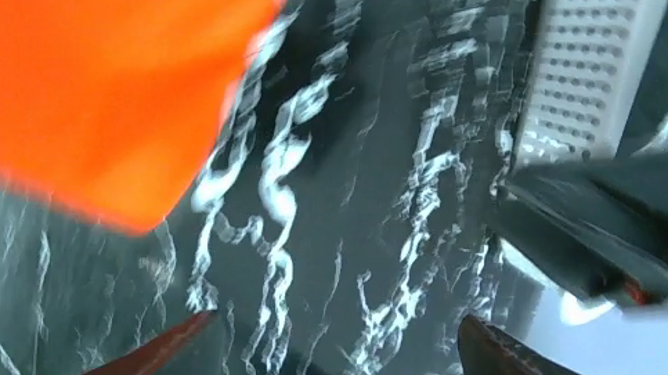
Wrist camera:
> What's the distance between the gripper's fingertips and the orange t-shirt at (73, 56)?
134mm
